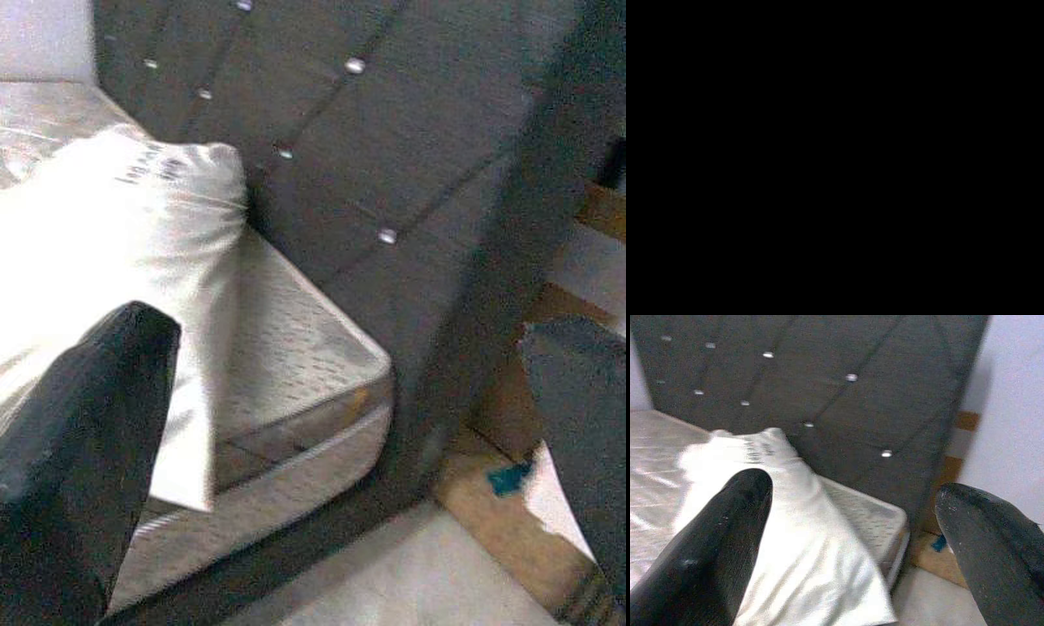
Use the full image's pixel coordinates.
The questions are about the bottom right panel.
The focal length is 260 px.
### Between pixel x=867, y=388 and the pillow located at x=786, y=535, which is at greater depth?
Pixel x=867, y=388

### Work out how far the headboard located at x=844, y=385 is from the camera's viewpoint. I need it in cm.
Around 71.1 cm

### distance the headboard located at x=844, y=385 and pixel x=890, y=415
I need it in cm.
Around 15.3 cm

### In terms of distance to the camera, which is greater: pixel x=890, y=415 or pixel x=965, y=330?
Pixel x=890, y=415

### Pixel x=781, y=527 is how far from the camera, in cm?
Around 45.8 cm

### Which one is deeper in the image, pixel x=908, y=605 or pixel x=645, y=515?
Pixel x=908, y=605

